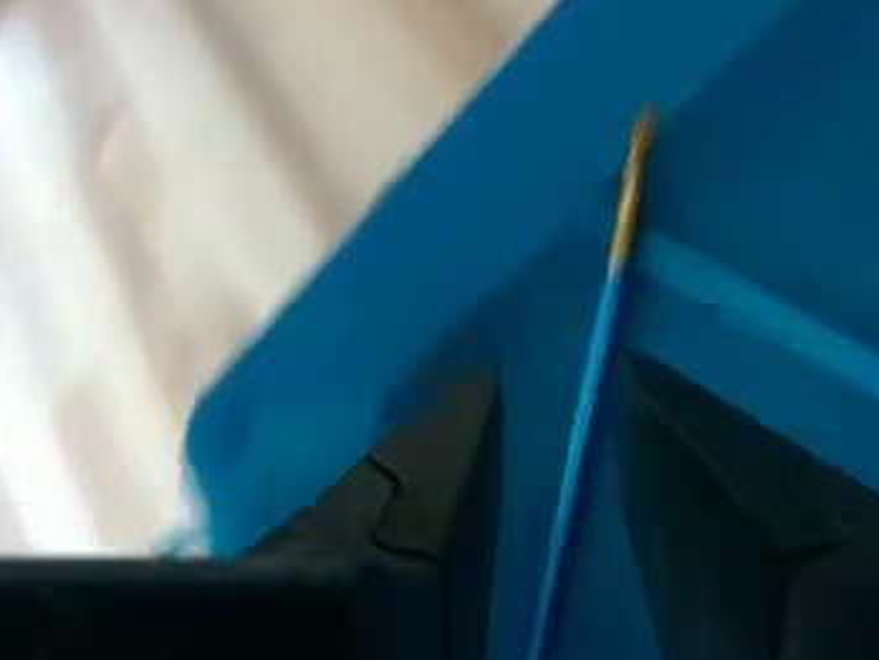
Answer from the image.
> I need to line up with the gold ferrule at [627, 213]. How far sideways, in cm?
It comes to 3.0 centimetres to the right.
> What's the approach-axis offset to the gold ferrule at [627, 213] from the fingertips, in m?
0.125 metres ahead.
